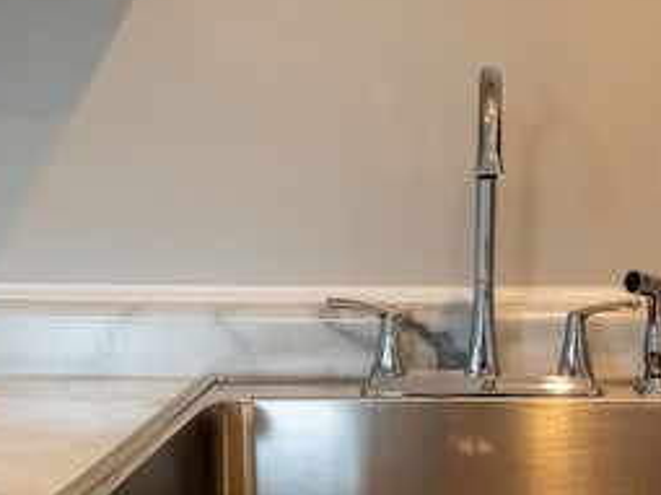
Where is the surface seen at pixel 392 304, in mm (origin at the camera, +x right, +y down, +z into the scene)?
(75, 66, 1295)

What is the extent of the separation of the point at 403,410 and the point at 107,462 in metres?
0.33

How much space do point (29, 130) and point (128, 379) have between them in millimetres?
319

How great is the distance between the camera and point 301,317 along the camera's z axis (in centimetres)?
129

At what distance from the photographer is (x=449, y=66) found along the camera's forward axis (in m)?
1.28

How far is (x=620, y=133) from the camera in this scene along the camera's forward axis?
1268mm

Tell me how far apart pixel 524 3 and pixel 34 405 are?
2.30ft

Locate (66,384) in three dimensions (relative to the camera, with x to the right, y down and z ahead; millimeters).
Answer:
(-292, 151, 1295)

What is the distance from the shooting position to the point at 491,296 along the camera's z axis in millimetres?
1213

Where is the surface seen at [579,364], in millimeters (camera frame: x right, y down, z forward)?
(274, 128, 1198)

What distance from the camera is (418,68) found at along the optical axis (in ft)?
4.23

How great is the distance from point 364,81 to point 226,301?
12.0 inches

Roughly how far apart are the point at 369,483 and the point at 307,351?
175 mm

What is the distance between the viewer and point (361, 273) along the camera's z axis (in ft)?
4.33

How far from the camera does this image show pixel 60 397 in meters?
1.24

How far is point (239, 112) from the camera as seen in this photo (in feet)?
4.33

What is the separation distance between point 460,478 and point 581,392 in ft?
0.52

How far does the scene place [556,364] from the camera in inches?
49.5
